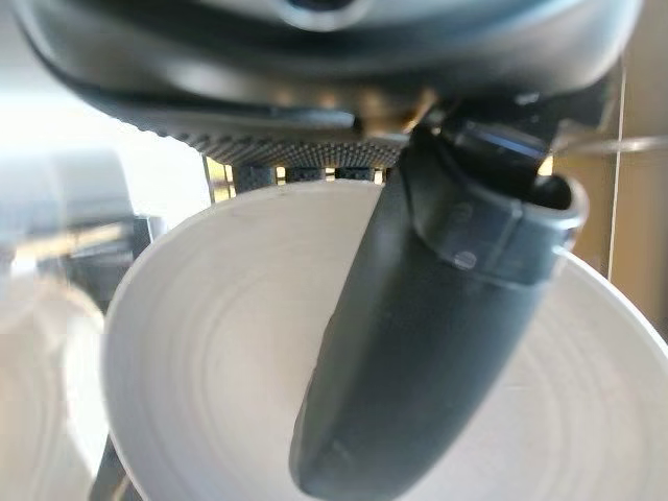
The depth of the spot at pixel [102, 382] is 13.4 cm.
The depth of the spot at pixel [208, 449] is 15.7 cm.
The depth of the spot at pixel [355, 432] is 7.7 cm.
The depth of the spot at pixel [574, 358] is 10.0 cm.
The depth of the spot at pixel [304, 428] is 8.7 cm.
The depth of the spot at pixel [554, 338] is 10.1 cm.
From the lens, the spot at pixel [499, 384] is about 12.1 cm away.
